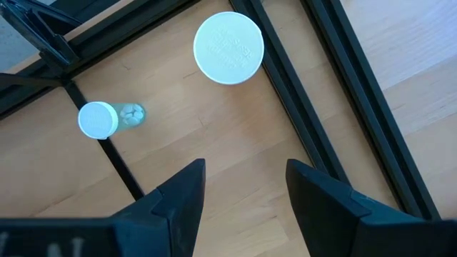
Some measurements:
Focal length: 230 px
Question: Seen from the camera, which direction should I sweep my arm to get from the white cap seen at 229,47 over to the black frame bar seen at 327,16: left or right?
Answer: right

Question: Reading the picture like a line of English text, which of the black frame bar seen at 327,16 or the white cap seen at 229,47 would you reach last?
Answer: the black frame bar

